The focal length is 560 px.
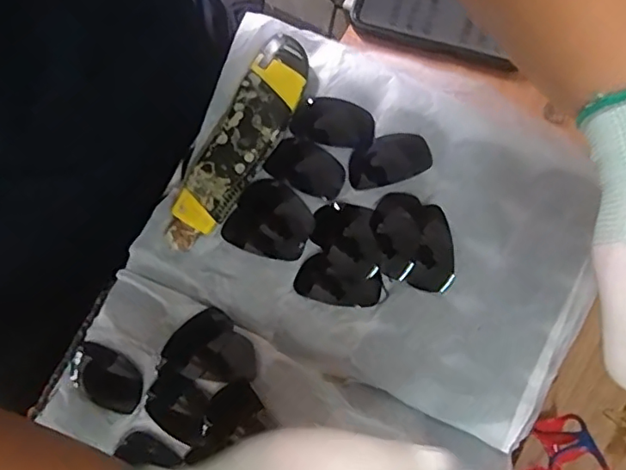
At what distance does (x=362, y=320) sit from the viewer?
1.187ft

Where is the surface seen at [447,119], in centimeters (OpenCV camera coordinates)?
(9.2, -7.9, 38.1)

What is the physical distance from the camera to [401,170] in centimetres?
39.5

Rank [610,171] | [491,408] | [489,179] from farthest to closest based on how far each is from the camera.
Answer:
1. [489,179]
2. [491,408]
3. [610,171]

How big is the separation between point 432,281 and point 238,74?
0.195 m

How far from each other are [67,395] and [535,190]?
33.0 cm

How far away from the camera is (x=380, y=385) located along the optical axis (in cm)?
35.3

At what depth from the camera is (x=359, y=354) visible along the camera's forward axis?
35.8 cm

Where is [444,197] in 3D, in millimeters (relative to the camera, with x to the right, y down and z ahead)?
(87, -25, 369)

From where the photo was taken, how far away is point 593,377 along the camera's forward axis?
1.477ft

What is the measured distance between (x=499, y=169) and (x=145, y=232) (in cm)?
23.8

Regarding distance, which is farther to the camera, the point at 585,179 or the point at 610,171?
the point at 585,179

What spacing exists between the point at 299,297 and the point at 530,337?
0.146 metres

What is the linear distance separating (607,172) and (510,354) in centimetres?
14.2

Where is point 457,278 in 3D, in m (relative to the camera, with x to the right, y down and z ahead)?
(0.093, 0.028, 0.360)

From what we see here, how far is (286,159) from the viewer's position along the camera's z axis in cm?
42.0

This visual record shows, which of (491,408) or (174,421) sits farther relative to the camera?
(174,421)

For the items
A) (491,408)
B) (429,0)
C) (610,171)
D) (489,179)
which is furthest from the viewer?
(429,0)

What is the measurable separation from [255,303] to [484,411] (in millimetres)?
158

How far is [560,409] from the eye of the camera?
0.453 m

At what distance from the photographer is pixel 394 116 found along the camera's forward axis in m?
0.382

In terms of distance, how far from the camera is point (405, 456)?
0.796 feet

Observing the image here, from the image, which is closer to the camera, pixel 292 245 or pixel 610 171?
pixel 610 171
